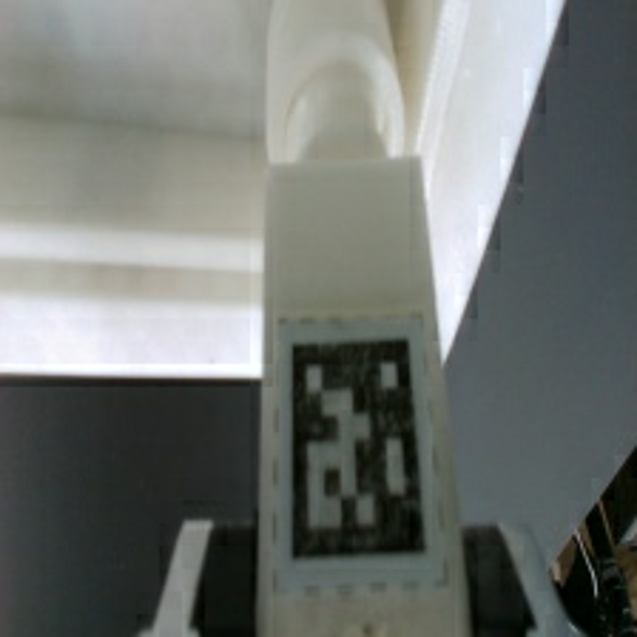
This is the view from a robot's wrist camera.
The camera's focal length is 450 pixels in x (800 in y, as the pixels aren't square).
the surface at (248, 325) distance from viewpoint: 12.9 cm
distance camera to the surface at (231, 106): 13.0 cm
the surface at (211, 368) depth value: 13.6 cm
